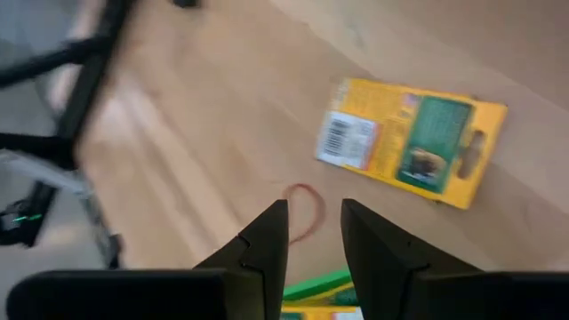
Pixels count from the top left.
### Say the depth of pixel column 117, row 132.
0.46 m

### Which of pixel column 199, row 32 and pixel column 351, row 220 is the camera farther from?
pixel column 199, row 32

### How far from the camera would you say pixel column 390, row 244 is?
0.07 m

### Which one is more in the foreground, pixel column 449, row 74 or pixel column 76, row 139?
pixel column 449, row 74

